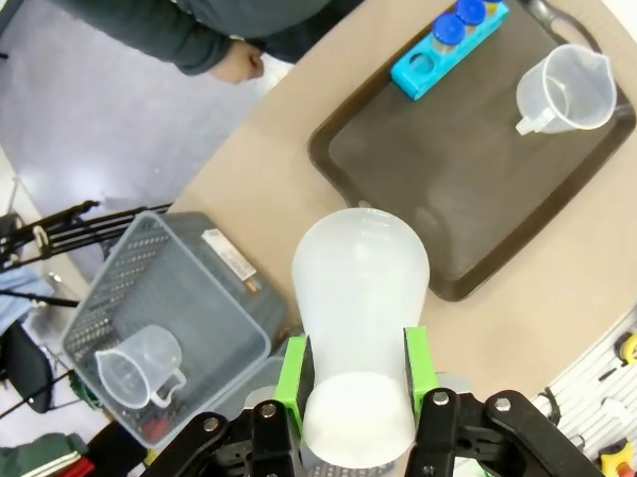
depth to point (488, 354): 19.8 inches
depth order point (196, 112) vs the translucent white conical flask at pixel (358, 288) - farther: Point (196, 112)
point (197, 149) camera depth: 57.8 inches
